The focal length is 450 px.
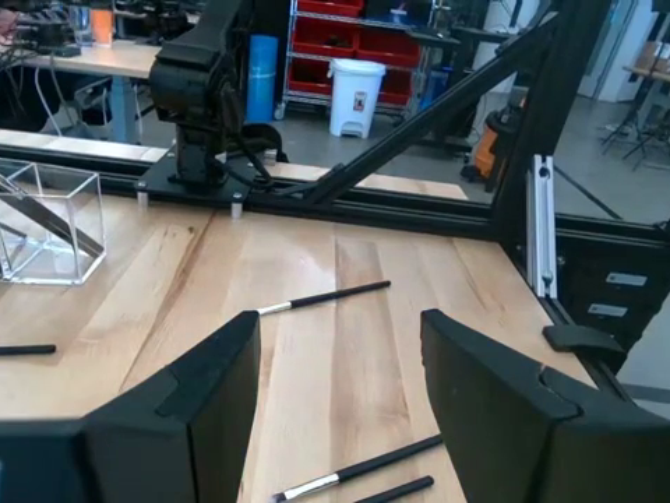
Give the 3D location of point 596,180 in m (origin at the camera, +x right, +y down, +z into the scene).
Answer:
(2.023, -0.547, 3.654)

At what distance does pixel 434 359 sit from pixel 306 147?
11.443 feet

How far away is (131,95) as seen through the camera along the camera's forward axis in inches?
77.31

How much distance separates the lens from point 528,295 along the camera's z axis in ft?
1.491

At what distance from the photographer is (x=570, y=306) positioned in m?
0.573

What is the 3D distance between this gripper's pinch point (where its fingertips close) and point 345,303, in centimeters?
28.6

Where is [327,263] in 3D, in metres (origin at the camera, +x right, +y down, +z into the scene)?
(-0.009, 0.012, 0.450)

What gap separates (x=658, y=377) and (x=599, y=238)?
59.13 inches

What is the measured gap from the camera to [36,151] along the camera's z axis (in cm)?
55.0

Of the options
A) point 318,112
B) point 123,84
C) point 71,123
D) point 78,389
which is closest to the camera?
point 78,389

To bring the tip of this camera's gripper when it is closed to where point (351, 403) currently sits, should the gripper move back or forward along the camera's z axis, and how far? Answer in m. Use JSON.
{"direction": "forward", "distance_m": 0.188}

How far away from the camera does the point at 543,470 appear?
0.063 meters

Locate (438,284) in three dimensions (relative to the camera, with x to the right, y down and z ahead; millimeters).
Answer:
(100, 32, 447)

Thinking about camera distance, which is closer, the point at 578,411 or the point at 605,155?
the point at 578,411

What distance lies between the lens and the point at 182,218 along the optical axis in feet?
1.587

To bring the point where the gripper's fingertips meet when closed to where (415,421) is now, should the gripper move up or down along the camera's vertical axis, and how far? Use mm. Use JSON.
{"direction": "down", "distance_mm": 89}

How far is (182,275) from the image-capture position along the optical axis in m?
0.392

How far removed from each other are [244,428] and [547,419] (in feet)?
0.178

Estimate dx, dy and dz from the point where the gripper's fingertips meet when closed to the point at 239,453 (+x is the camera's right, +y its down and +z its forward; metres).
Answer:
(-0.020, 0.018, -0.027)

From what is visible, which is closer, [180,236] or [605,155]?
[180,236]

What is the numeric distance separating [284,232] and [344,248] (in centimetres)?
6.8

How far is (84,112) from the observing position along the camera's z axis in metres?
2.385

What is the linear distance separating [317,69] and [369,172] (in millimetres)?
3953

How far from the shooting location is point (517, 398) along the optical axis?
0.224 feet

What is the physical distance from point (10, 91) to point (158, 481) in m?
2.092

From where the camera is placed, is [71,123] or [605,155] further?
[605,155]

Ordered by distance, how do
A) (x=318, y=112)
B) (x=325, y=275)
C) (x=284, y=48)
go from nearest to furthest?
(x=325, y=275) → (x=284, y=48) → (x=318, y=112)
